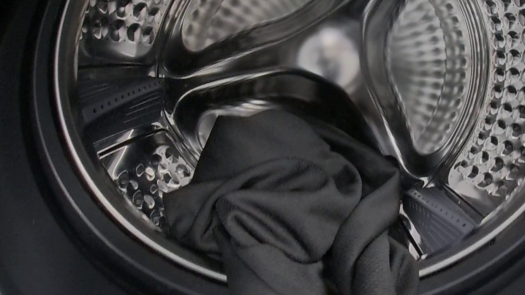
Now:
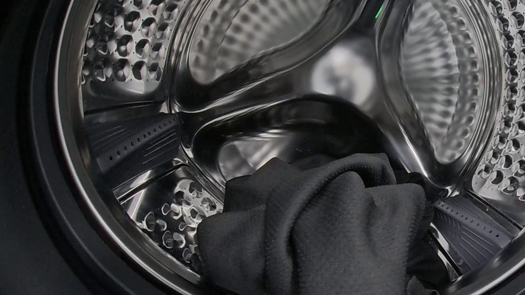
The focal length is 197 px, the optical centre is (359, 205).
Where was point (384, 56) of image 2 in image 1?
[370, 42]
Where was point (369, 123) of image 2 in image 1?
[351, 106]
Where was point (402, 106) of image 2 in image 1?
[385, 94]
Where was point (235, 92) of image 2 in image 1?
[223, 61]
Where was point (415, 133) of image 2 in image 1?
[396, 123]
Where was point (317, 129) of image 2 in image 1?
[298, 105]
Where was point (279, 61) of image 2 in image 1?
[269, 34]
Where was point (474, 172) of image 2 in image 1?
[451, 166]
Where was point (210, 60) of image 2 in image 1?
[203, 29]
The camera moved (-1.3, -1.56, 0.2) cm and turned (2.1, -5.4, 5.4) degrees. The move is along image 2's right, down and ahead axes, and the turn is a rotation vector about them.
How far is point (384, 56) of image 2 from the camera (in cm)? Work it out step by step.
In image 1: (370, 42)
Lens distortion: too large to triangulate
Depth by eye ~ 19.9 cm
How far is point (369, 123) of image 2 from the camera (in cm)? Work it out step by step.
In image 1: (351, 106)
Lens distortion: too large to triangulate
Depth by eye ~ 23.2 cm
